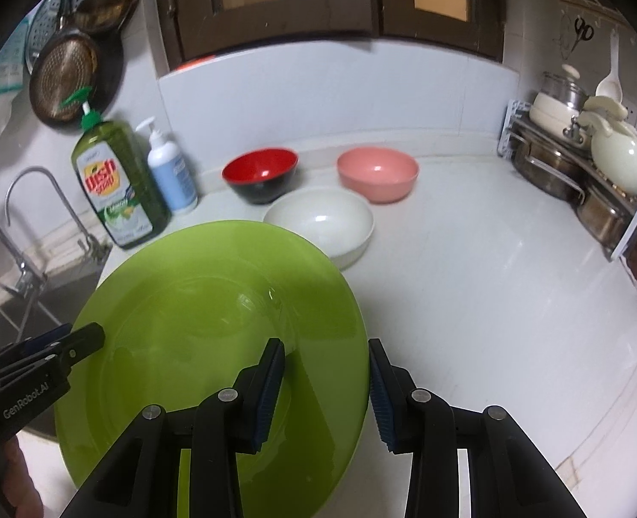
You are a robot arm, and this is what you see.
the depth at the white pump bottle seen at <170, 169>?
a. 69.3 centimeters
b. 34.0 centimeters
b. 34.0 centimeters
the depth at the pink bowl seen at <377, 173>?
a. 77.0 centimeters
b. 21.2 centimeters
c. 146.8 centimeters
d. 40.4 centimeters
d. 40.4 centimeters
the depth at point <533, 344>?
a. 19.7 centimeters
b. 29.4 centimeters
c. 13.3 centimeters
a. 19.7 centimeters
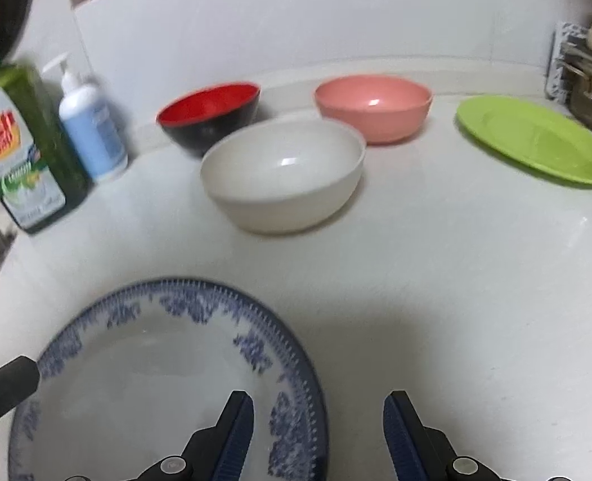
the depth at point <464, 231>?
a. 5.3 centimeters
b. 11.2 centimeters
c. 23.6 centimeters
d. 49.7 centimeters
c. 23.6 centimeters
the depth at the green plate seen at <536, 144>?
a. 32.7 centimeters
b. 62.9 centimeters
a. 32.7 centimeters
the depth at the large blue-and-white plate seen at <144, 398>?
a. 10.8 centimeters
b. 17.0 centimeters
b. 17.0 centimeters
